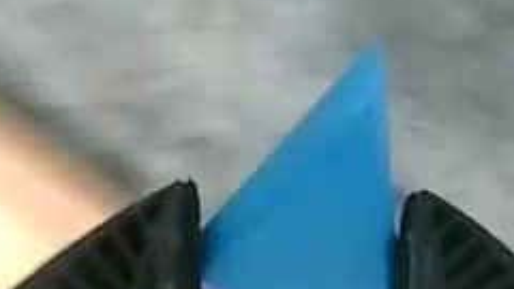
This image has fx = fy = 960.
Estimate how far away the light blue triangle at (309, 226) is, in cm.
12.7
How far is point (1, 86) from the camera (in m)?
0.157
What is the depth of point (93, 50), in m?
0.155
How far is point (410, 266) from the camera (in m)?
0.118
